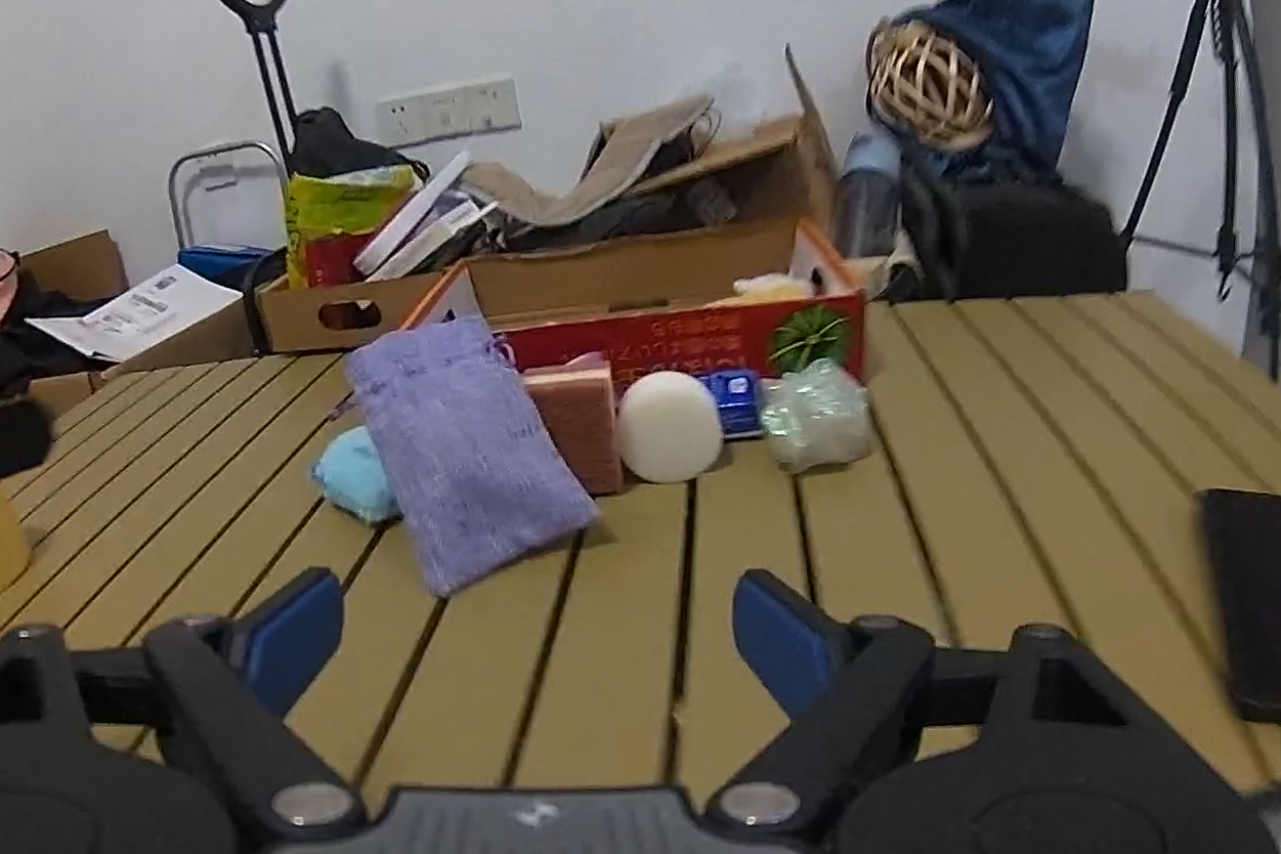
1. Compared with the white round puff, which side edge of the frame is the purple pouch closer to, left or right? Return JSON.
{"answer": "left"}
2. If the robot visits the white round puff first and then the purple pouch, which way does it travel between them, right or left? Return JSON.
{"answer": "left"}
